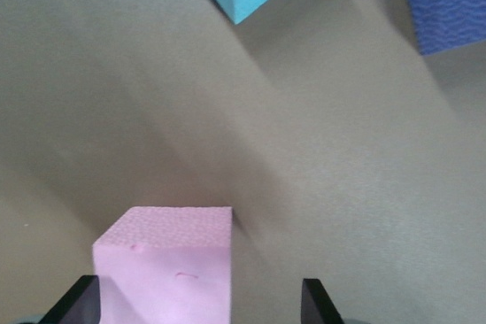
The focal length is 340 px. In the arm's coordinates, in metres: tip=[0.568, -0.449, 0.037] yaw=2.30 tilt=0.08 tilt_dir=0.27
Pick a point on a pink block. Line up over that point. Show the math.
Pink block: pixel (162, 259)
Where the gripper would land: (201, 295)
Error right in the image ≈ -0.015 m
Error up in the image ≈ 0.025 m
Image right, in the arm's axes = (cos(yaw), sin(yaw)) = (cos(2.30), sin(2.30)) = (-0.666, 0.746)
Image up, in the arm's axes = (-sin(yaw), cos(yaw)) = (-0.746, -0.666)
Move = error right · image right + error up · image up = -0.015 · (-0.666, 0.746) + 0.025 · (-0.746, -0.666) = (-0.009, -0.028) m
Goal = tip + move = (0.568, -0.449) + (-0.009, -0.028) = (0.559, -0.477) m
Length of the move = √((-0.009)² + (-0.028)²) = 0.029 m
Lined up before the move (within 0.02 m)? 0.029 ≥ 0.02, so no
